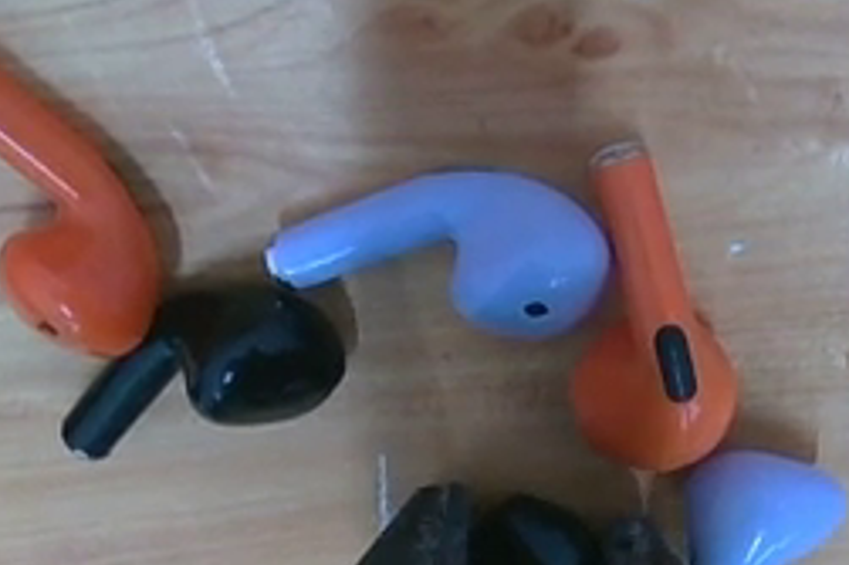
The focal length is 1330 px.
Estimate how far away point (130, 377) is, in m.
0.136
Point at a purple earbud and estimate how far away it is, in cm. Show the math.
Position in the image: (532, 255)
Edge pixels: (328, 212), (605, 276)
Size in the image = sqrt((605 - 328)**2 + (276 - 212)**2) = 284 px
Physical size ~ 2.8 cm
Distance = focal length * physical size / size in the image = 1330 * 2.8 / 284 = 13.1 cm
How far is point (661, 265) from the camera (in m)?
0.123
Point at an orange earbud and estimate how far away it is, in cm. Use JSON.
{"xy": [82, 272], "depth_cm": 12.4}
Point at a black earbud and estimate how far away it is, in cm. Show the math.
Position in the image: (255, 353)
Edge pixels: (182, 291), (208, 416)
Size in the image = sqrt((208 - 182)**2 + (416 - 291)**2) = 128 px
Physical size ~ 1.3 cm
Distance = focal length * physical size / size in the image = 1330 * 1.3 / 128 = 13.5 cm
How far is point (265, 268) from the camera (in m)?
0.134
